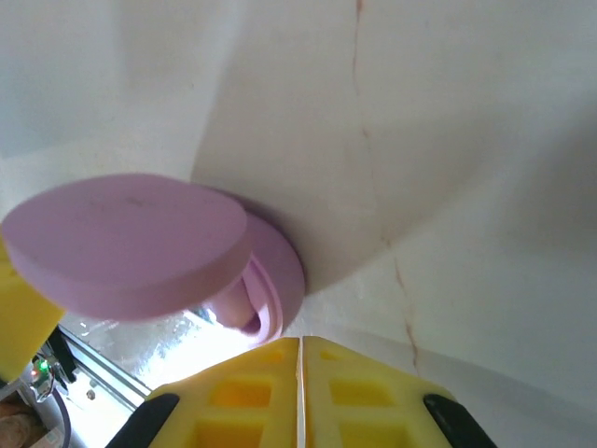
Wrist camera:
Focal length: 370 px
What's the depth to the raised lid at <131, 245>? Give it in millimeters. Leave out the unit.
69
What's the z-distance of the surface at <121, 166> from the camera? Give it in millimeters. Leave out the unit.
138
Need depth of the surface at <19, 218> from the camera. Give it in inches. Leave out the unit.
3.1
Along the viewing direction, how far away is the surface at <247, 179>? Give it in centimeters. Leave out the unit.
10.1
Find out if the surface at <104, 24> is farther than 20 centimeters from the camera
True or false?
false
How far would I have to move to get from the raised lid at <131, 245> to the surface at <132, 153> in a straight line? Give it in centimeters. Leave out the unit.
7.3
